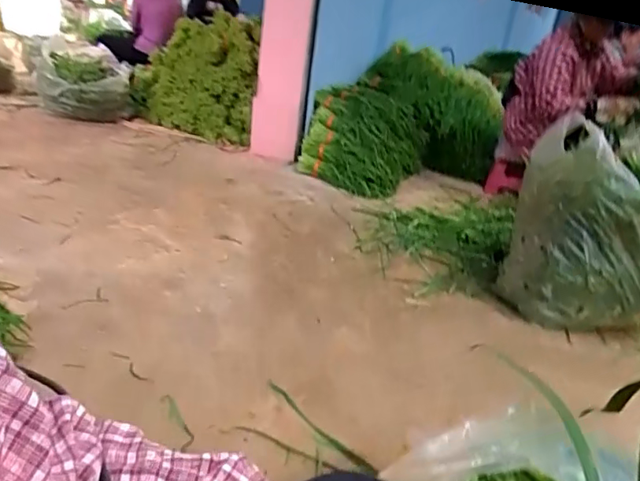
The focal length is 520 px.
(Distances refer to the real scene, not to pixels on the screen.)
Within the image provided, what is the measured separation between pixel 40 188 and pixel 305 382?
1.277 metres

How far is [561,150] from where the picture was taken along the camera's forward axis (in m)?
1.660

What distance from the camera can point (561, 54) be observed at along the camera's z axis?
2.511m

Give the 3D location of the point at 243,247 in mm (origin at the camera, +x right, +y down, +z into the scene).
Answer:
(-260, 26, 1763)

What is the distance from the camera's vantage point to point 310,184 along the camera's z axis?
253.6 cm

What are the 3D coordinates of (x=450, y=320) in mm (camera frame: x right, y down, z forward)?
(380, 234, 1549)

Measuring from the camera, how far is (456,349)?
1.399 metres

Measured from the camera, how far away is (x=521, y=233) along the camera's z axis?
5.550 ft

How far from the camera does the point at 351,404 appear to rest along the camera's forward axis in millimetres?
1236

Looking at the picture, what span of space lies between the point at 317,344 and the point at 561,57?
6.549 feet

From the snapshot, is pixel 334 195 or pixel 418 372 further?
pixel 334 195

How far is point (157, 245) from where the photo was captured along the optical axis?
170.6 centimetres

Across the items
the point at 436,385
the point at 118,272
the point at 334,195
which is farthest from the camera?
the point at 334,195

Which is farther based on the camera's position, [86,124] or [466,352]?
[86,124]

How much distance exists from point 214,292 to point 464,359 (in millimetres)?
670

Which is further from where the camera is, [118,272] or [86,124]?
[86,124]

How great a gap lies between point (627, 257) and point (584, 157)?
30.5 cm

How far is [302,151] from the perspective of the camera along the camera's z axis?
2768 millimetres

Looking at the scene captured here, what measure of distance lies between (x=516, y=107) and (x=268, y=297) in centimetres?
184.4

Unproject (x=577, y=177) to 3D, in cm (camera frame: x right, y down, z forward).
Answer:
(74.2, -18.1, 154.9)

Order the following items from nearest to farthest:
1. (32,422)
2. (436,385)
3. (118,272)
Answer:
1. (32,422)
2. (436,385)
3. (118,272)

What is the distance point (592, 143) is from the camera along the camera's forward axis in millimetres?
1530

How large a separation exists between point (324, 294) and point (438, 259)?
62.6cm
